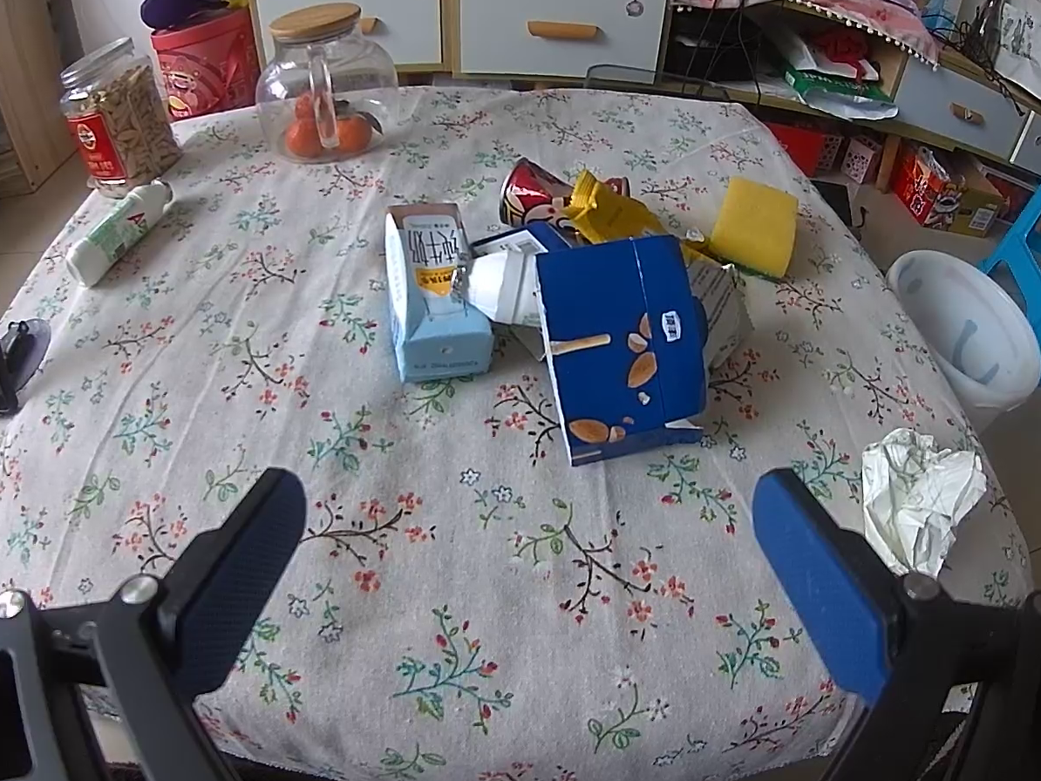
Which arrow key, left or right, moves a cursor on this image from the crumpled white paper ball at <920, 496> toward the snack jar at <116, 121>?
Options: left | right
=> left
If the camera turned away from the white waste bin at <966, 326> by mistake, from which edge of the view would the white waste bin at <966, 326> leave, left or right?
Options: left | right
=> right
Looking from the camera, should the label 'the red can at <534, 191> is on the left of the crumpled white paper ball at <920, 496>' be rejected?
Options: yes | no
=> no
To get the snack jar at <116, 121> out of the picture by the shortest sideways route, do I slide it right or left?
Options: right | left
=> left
